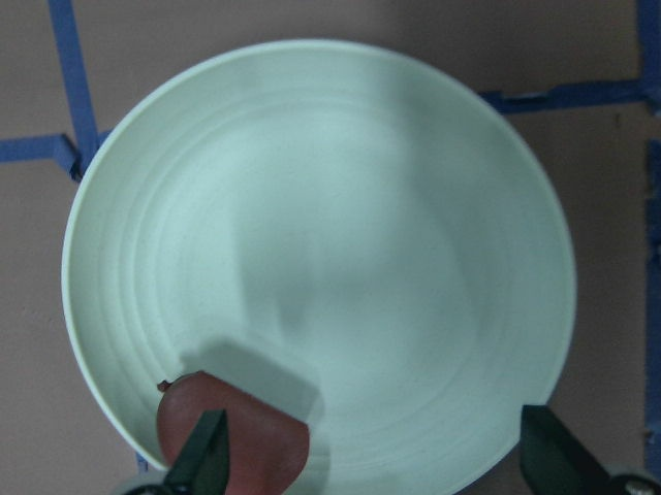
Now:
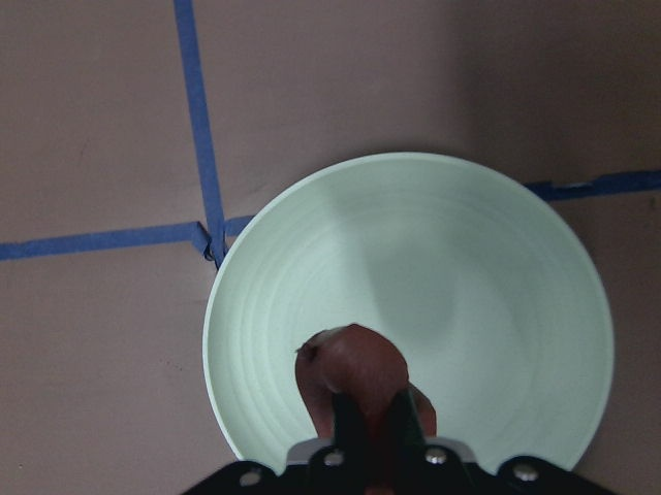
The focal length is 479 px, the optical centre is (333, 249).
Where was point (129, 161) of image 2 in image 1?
out of view
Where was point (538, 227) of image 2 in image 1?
[483, 139]
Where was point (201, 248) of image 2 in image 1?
[67, 166]
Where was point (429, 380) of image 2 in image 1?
[353, 329]
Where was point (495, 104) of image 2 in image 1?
out of view
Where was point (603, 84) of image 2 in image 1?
out of view
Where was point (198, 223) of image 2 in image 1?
[64, 135]
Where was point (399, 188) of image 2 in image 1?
[315, 88]
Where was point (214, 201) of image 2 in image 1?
[83, 106]
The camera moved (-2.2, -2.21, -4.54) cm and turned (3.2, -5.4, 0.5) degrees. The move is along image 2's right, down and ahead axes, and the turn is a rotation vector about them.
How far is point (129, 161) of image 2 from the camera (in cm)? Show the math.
In image 1: out of view, so can't triangulate
Estimated depth ≈ 26.2 cm
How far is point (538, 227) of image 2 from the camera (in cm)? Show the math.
In image 1: (483, 139)
Lens distortion: small
With the camera's turn undone = (483, 139) rotated by (-3.2, 5.4, -0.5) degrees = (531, 162)
Parallax in y = 162 - 227 = -65 px
Pixels from centre = 162 - 249 = -87 px
Depth = (focal length · move down - pixels from centre · move ahead) / parallax = (479 · (-2.21) - (-87) · (-4.54)) / (-65) = (-1058.59 - 394.98) / (-65) = -1453.57 / (-65) = 22.4 cm
